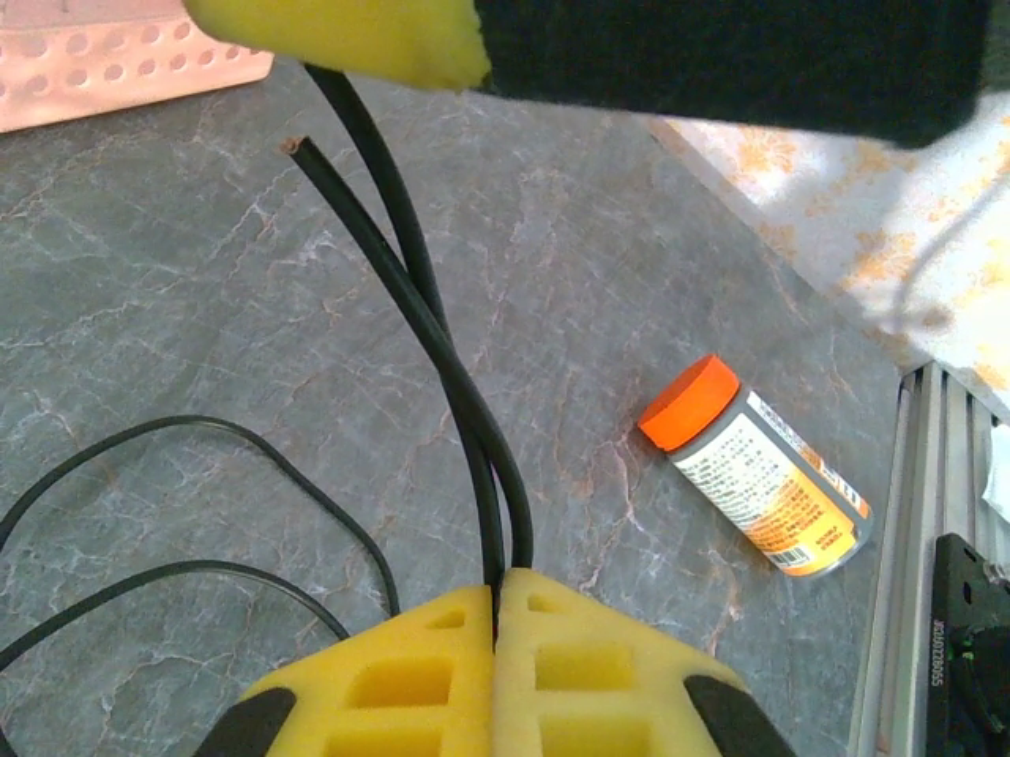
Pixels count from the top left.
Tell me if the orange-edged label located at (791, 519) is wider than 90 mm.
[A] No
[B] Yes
A
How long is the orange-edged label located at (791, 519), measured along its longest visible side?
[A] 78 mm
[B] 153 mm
A
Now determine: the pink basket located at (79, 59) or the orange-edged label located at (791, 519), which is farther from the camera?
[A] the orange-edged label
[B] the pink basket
A
